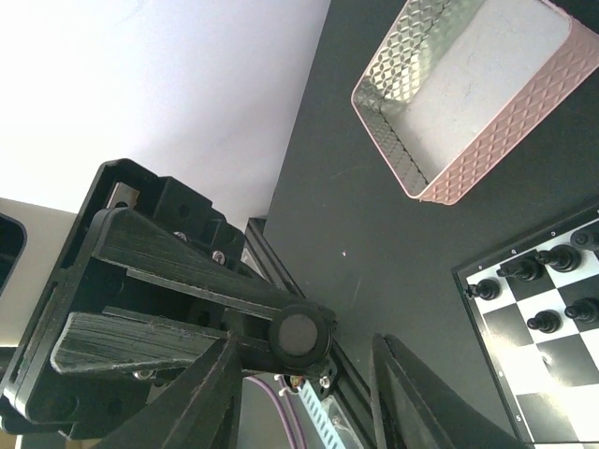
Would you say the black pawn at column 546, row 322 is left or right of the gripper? right
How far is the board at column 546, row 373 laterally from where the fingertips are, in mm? right 175
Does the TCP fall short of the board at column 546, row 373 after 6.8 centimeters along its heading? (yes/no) Yes.
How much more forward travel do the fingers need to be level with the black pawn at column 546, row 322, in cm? 13.4
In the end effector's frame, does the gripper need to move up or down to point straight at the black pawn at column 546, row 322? down
